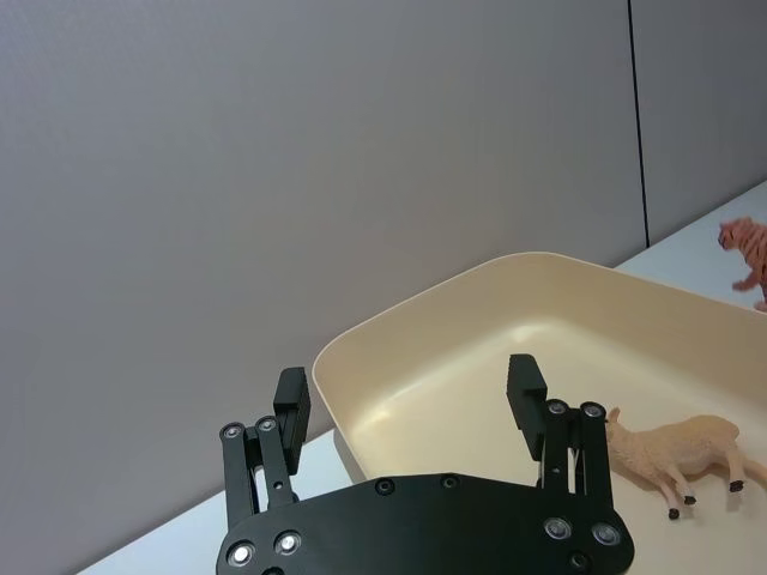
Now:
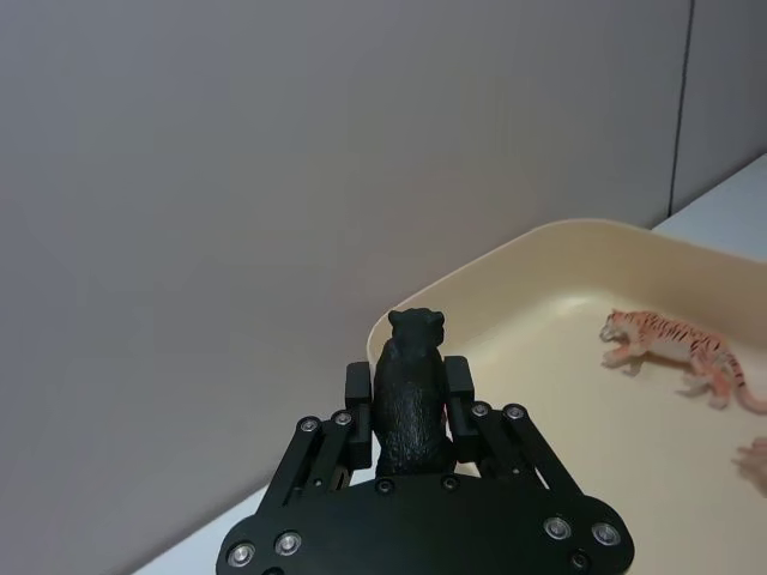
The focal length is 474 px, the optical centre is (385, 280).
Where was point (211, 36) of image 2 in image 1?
[171, 121]
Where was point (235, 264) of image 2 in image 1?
[198, 290]
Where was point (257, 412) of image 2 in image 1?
[224, 417]
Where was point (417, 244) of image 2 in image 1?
[367, 276]
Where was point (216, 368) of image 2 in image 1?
[186, 376]
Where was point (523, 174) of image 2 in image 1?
[470, 213]
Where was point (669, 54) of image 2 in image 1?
[620, 99]
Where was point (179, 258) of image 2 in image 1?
[151, 285]
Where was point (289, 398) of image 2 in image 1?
[253, 406]
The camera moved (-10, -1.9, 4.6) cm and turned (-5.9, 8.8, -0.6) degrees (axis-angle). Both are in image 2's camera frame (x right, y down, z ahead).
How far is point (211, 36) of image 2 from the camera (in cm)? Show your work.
In image 1: (171, 121)
Lens distortion: small
Without the rotation = (171, 121) rotated by (5.9, -8.8, 0.6) degrees = (66, 44)
Shift in x = 66 - 211 = -145 px
Pixels from centre = 66 - 385 = -319 px
Depth = (focal length * move right - pixels from centre * move ahead) / shift = (474 * (-10) - (-319) * 4.6) / (-145) = (-4740 - (-1467.4)) / (-145) = -3272.6 / (-145) = 22.6 cm
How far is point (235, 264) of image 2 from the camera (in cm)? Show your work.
In image 1: (198, 290)
Lens distortion: small
Without the rotation = (198, 290) rotated by (5.9, -8.8, 0.6) degrees = (107, 237)
Shift in x = 107 - 235 = -128 px
Pixels from centre = 107 - 385 = -278 px
Depth = (focal length * move right - pixels from centre * move ahead) / shift = (474 * (-10) - (-278) * 4.6) / (-128) = (-4740 - (-1278.8)) / (-128) = -3461.2 / (-128) = 27.0 cm
